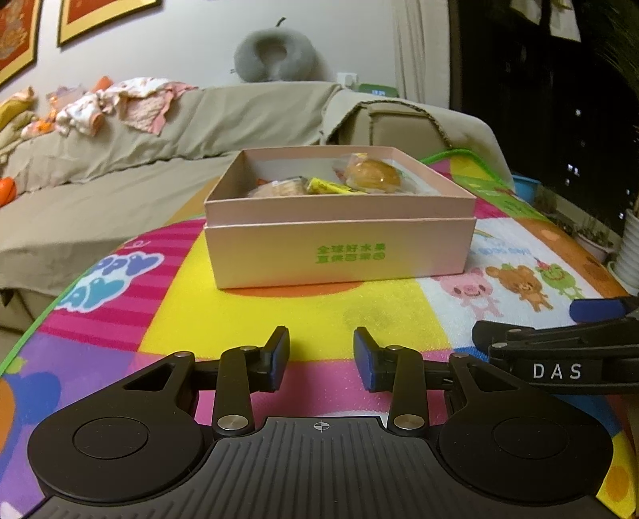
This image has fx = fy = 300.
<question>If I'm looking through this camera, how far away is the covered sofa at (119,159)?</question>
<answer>The depth is 99.3 cm.</answer>
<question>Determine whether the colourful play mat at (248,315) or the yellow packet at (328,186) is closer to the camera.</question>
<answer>The nearer one is the colourful play mat.</answer>
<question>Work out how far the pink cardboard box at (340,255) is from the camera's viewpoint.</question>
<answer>That's 21.3 cm.</answer>
